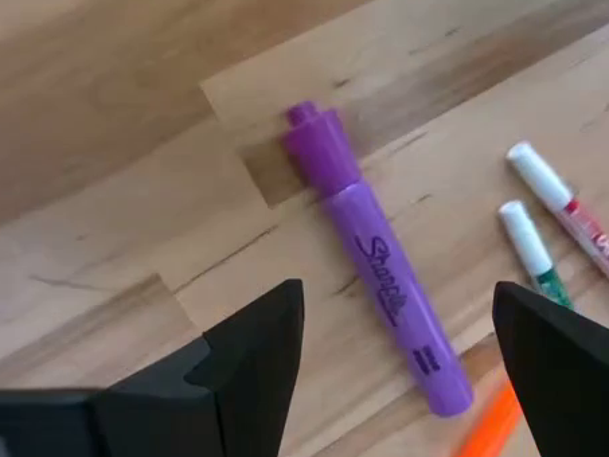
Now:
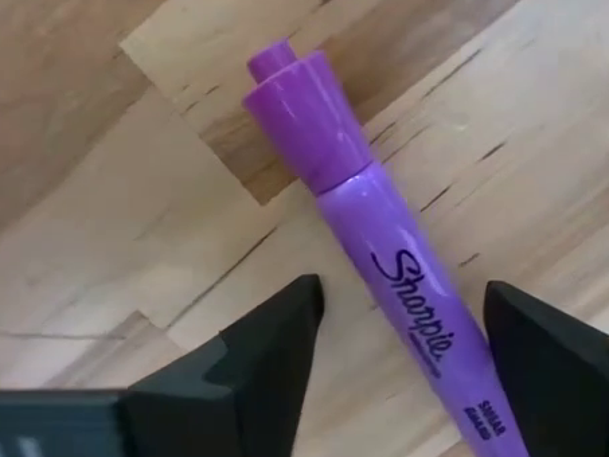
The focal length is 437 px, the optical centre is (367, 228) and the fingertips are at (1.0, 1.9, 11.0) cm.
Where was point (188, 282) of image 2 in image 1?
[202, 257]
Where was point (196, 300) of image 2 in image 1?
[205, 271]
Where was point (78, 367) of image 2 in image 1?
[93, 316]
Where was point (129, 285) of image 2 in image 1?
[155, 252]
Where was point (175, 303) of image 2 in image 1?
[187, 272]
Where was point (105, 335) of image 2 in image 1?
[124, 290]
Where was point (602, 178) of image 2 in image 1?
[487, 226]
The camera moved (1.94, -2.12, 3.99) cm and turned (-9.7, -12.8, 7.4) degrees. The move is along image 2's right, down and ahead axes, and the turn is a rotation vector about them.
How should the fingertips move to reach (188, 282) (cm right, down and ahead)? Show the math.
Match in image 1: (202, 257)
Lens distortion: small
With the camera's turn undone = (202, 257) rotated by (9.7, 12.8, -7.4) degrees = (307, 197)
Disparity in x = 307 - 188 = 119 px
Pixels from centre = 307 - 367 = -60 px
Depth = (focal length · move right - pixels from centre · move ahead) / disparity = (437 · 1.94 - (-60) · 3.99) / 119 = (847.78 - (-239.4)) / 119 = 1087.18 / 119 = 9.1 cm
Right of the camera = (x - centre x) · depth / focal length = (188 - 367) · 9.1 / 437 = -3.7 cm
Down from the camera = (y - centre y) · depth / focal length = (282 - 228) · 9.1 / 437 = 1.1 cm
Offset = (right, down, depth) - fingertips = (-3.7, 1.1, 9.1) - (1.0, 1.9, 11.0) = (-4.7, -0.8, -1.9) cm
Between the fingers? maybe
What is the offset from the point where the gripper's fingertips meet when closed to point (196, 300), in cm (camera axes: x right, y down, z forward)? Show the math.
Match in image 1: (205, 271)
Lens distortion: small
With the camera's turn undone = (205, 271) rotated by (9.7, 12.8, -7.4) degrees = (311, 210)
Disparity in x = 311 - 196 = 115 px
Pixels from centre = 311 - 367 = -56 px
Depth = (focal length · move right - pixels from centre · move ahead) / disparity = (437 · 1.94 - (-56) · 3.99) / 115 = (847.78 - (-223.44)) / 115 = 1071.22 / 115 = 9.3 cm
Right of the camera = (x - centre x) · depth / focal length = (196 - 367) · 9.3 / 437 = -3.6 cm
Down from the camera = (y - centre y) · depth / focal length = (300 - 228) · 9.3 / 437 = 1.5 cm
Offset = (right, down, depth) - fingertips = (-3.6, 1.5, 9.3) - (1.0, 1.9, 11.0) = (-4.6, -0.4, -1.7) cm
Between the fingers? maybe
